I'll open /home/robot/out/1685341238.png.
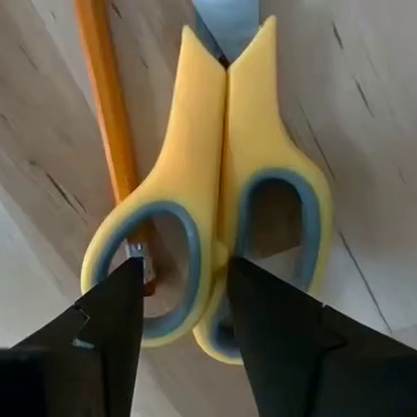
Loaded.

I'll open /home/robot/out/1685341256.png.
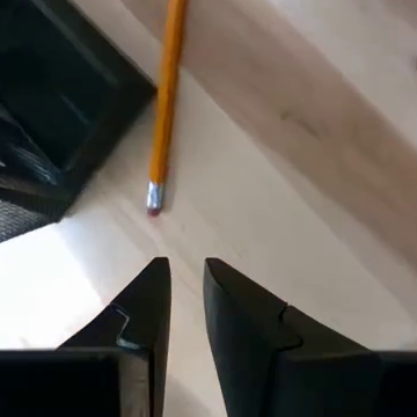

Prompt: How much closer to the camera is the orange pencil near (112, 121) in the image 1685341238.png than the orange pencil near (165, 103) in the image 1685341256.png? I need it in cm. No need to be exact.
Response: 8 centimetres

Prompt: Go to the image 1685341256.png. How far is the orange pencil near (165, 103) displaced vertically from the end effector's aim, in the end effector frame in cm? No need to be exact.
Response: 4 centimetres up

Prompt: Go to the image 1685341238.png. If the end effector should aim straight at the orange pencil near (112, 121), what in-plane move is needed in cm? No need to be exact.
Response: 2 centimetres to the left, then 4 centimetres up

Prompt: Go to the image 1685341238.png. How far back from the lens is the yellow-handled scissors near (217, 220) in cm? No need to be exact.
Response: ~10 centimetres

